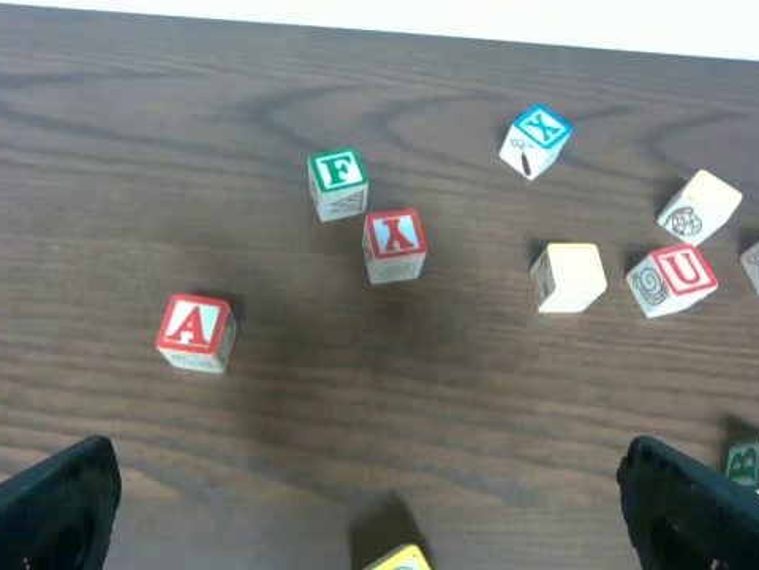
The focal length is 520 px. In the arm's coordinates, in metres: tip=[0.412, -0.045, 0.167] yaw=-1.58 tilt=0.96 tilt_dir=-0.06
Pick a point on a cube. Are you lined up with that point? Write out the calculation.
Cube: pixel (539, 133)
Spot straight below the gripper: (331, 529)
Offset right in the image ≈ 0.124 m
Offset up in the image ≈ 0.233 m
Image right, in the arm's axes = (cos(yaw), sin(yaw)) = (cos(-1.58), sin(-1.58)) = (-0.009, -1.000)
Image up, in the arm's axes = (-sin(yaw), cos(yaw)) = (1.000, -0.009)
Move = offset right · image right + offset up · image up = 0.124 · (-0.009, -1.000) + 0.233 · (1.000, -0.009) = (0.232, -0.126) m
New position = tip + move = (0.412, -0.045) + (0.232, -0.126) = (0.644, -0.171) m
Length of the move = √(0.232² + (-0.126)²) = 0.264 m
Lined up (within 0.02 m)? 0.264 ≥ 0.02, so no
